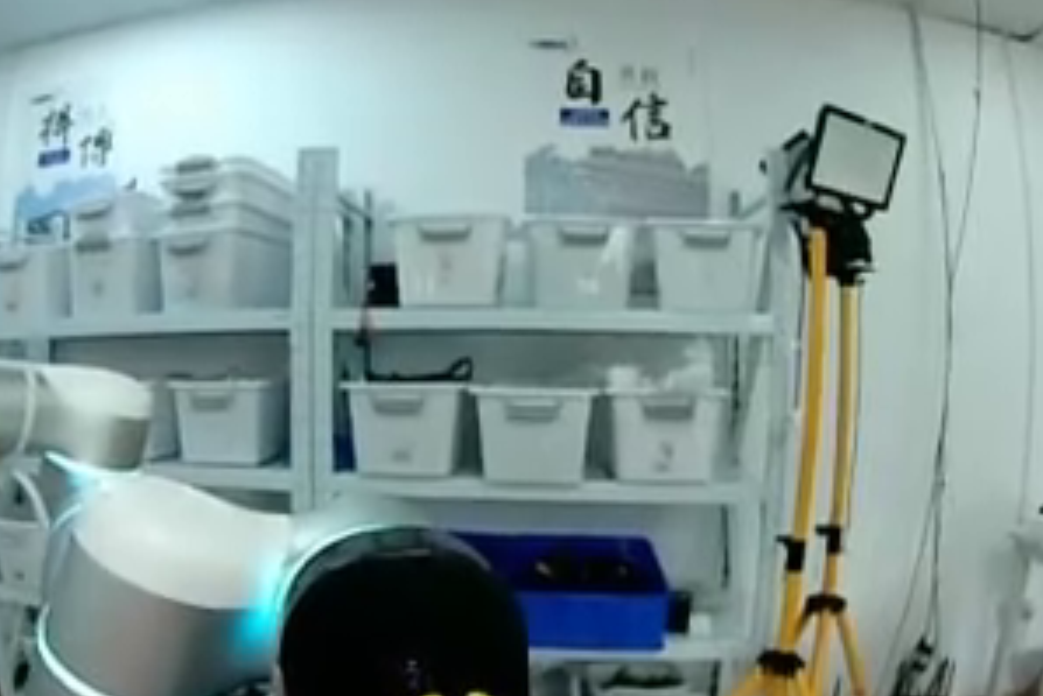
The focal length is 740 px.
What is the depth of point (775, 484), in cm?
171.0
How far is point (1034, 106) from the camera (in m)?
2.02
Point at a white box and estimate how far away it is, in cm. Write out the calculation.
Location: (533, 431)
Opposite edges: (482, 432), (587, 437)
Span in the image = sqrt((587 - 482)**2 + (437 - 432)**2) = 105 px
Real span ~ 24.7 cm
Depth = focal length * real span / span in the image = 740 * 24.7 / 105 = 174.1 cm
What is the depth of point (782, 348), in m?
1.65
